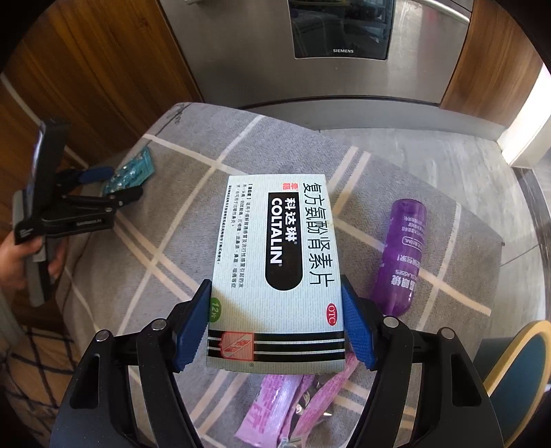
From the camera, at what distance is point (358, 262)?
15.7 centimetres

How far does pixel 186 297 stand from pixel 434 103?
65.7 cm

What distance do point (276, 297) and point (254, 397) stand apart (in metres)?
0.107

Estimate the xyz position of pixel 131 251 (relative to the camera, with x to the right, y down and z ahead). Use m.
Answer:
(-0.156, 0.026, 0.191)

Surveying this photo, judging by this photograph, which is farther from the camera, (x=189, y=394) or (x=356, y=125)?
(x=356, y=125)

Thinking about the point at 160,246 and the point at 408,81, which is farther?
the point at 408,81

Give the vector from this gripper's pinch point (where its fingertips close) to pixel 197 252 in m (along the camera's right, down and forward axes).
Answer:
(-0.071, -0.014, 0.051)

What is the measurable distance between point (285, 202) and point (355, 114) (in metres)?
0.452

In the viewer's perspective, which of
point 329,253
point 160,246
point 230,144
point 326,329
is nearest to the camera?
point 326,329

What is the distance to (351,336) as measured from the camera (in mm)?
84

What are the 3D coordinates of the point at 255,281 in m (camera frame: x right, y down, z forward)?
(-0.011, 0.027, 0.107)

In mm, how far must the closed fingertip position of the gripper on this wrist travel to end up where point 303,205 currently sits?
53

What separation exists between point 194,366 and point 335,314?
136 millimetres

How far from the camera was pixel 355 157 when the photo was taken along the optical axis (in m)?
0.189

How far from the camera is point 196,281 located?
0.562 ft

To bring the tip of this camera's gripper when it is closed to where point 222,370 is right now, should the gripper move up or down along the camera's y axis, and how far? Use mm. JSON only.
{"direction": "down", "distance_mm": 81}

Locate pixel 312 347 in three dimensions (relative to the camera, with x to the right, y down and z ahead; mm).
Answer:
(17, 56, 87)

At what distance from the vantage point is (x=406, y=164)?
17.11 inches

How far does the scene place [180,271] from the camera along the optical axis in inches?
6.96

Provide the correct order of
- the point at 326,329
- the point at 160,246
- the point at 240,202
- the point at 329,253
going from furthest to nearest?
1. the point at 160,246
2. the point at 240,202
3. the point at 329,253
4. the point at 326,329

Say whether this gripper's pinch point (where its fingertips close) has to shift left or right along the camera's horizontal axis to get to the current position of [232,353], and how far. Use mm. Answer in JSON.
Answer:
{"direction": "left", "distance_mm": 22}

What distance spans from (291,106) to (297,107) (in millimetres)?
13

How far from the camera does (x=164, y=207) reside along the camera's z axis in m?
0.202

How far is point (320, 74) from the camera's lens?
33.8cm

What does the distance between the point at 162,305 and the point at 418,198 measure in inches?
10.23

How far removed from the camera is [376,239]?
161mm

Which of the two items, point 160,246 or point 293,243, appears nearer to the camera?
point 293,243
